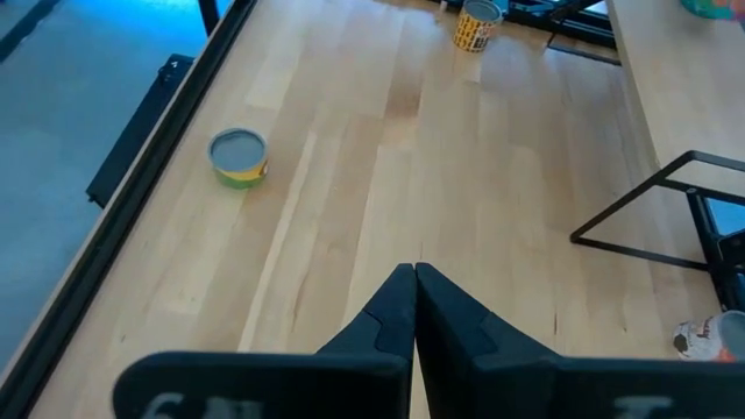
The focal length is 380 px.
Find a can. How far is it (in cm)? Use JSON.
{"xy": [239, 161], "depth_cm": 43.0}
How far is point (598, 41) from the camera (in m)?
0.714
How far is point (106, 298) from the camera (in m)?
0.362
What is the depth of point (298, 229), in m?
0.432
